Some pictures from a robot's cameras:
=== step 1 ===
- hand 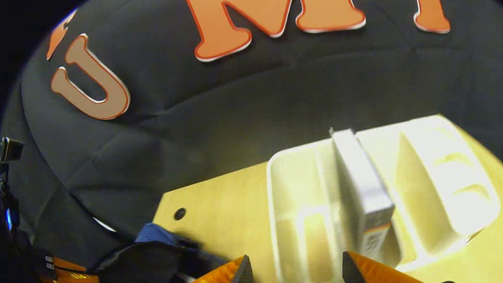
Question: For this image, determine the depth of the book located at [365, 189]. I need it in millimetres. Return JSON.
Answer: {"result_mm": 154}

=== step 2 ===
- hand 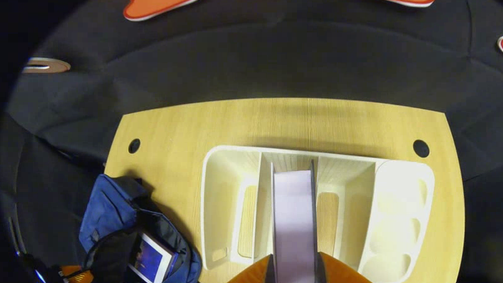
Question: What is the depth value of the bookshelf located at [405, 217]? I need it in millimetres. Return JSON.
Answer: {"result_mm": 199}

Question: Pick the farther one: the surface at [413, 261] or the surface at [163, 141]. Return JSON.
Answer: {"result": "surface at [163, 141]"}

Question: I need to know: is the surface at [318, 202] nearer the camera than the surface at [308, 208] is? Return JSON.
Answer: {"result": false}

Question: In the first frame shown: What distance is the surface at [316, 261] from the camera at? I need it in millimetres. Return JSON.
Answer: {"result_mm": 293}

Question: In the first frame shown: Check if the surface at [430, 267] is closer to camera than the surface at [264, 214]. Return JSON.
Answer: {"result": true}

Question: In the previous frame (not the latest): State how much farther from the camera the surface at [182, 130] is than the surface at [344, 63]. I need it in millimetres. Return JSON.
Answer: {"result_mm": 130}

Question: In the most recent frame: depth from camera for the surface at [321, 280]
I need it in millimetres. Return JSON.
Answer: {"result_mm": 86}

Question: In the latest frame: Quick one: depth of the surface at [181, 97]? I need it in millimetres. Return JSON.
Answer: {"result_mm": 517}

